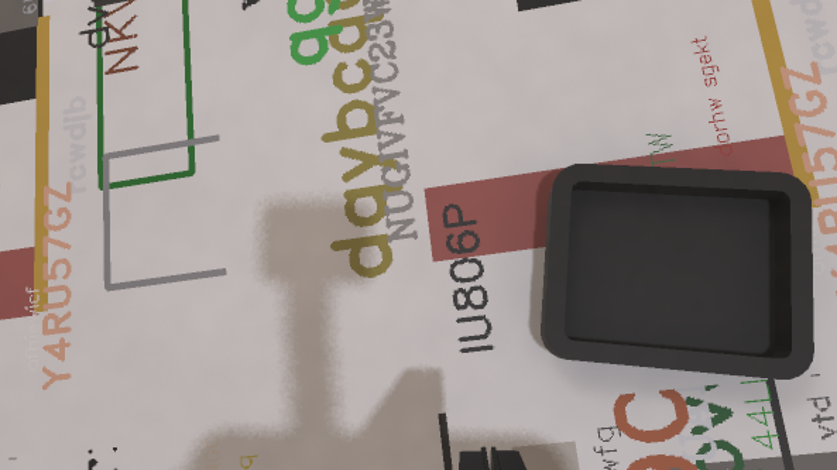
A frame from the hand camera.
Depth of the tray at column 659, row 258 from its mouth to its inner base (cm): 1.1cm
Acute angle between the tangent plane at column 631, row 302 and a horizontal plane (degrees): 0 deg
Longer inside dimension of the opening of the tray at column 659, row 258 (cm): 7.1cm
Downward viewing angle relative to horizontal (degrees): 76 deg
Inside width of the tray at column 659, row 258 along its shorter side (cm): 5.5cm
